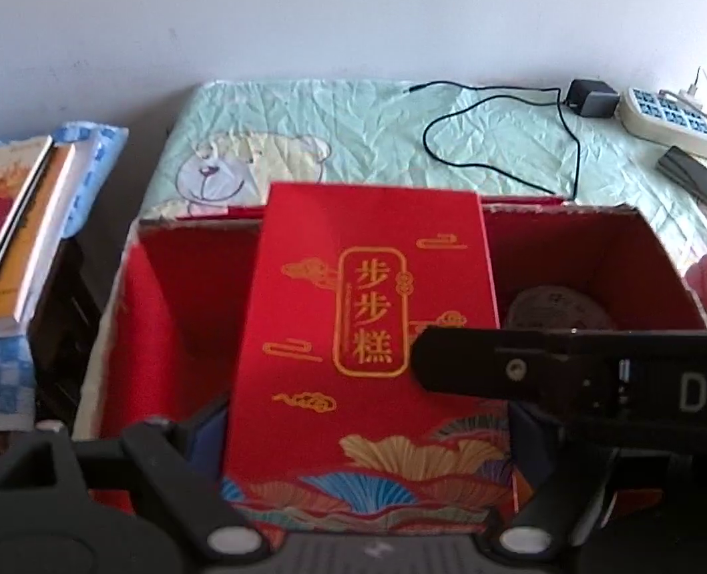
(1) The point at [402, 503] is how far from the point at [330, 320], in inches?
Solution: 2.2
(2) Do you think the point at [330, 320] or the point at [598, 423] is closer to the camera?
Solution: point at [598, 423]
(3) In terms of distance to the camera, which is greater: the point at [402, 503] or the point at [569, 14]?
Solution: point at [569, 14]
